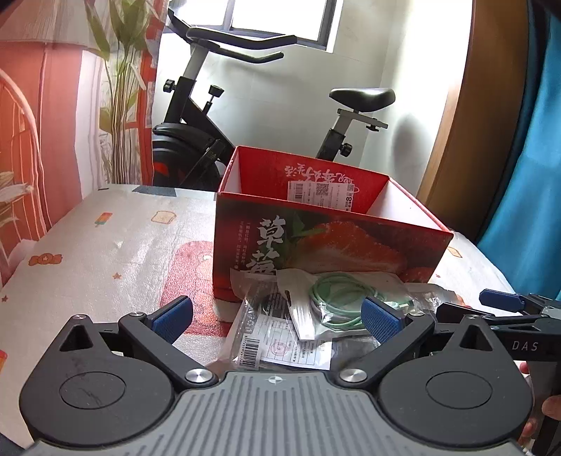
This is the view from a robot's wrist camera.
estimated depth of the spot at pixel (209, 72): 98.8 centimetres.
farther one between the spot at pixel (181, 309) and the spot at pixel (360, 290): The spot at pixel (360, 290).
distance from the spot at pixel (181, 309) to the spot at pixel (358, 97): 92.2 centimetres.
further back: the spot at pixel (239, 108) or the spot at pixel (411, 299): The spot at pixel (239, 108).
